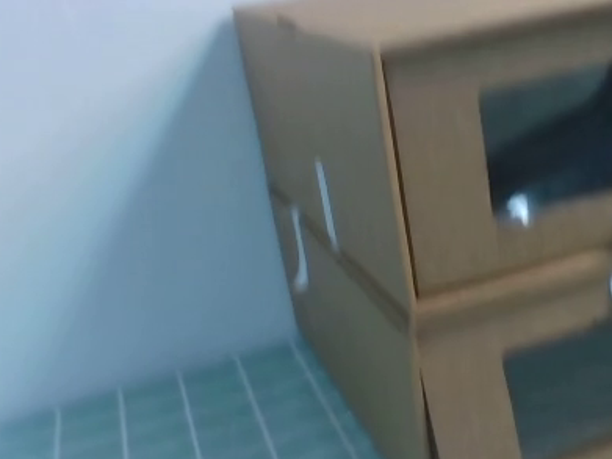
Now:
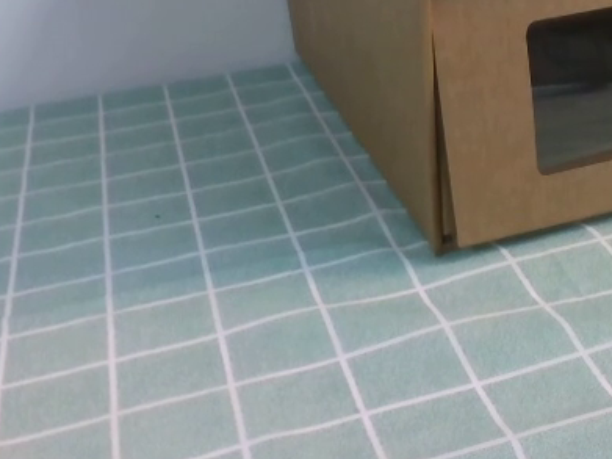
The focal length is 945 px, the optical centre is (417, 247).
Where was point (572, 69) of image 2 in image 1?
[545, 381]
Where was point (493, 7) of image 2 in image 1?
[471, 342]
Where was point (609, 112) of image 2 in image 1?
[583, 411]
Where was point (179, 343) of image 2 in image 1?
out of view
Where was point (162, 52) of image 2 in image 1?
[175, 342]
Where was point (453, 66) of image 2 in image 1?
[440, 394]
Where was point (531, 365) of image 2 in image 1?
out of view
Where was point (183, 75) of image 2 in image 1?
[195, 360]
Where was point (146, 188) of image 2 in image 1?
out of view
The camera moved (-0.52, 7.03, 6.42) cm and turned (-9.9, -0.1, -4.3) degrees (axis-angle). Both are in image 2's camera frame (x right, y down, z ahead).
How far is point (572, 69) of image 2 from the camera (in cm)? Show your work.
Same point in image 1: (545, 381)
Lens distortion: small
With the camera's turn undone = (545, 381) rotated by (9.9, 0.1, 4.3) degrees = (541, 226)
Shift in y = 226 - 69 = 157 px
Pixels from centre = 226 - 247 = -21 px
Depth = (focal length × move down - pixels from centre × move ahead) / shift = (945 × 7.03 - (-21) × 6.42) / 157 = (6643.35 - (-134.82)) / 157 = 6778.17 / 157 = 43.2 cm
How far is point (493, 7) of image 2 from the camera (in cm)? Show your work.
Same point in image 1: (471, 342)
Lens distortion: small
With the camera's turn undone = (471, 342) rotated by (9.9, 0.1, 4.3) degrees = (471, 182)
Shift in y = 182 - 7 = 175 px
Pixels from centre = 182 - 247 = -65 px
Depth = (focal length × move down - pixels from centre × move ahead) / shift = (945 × 7.03 - (-65) × 6.42) / 175 = (6643.35 - (-417.3)) / 175 = 7060.65 / 175 = 40.3 cm
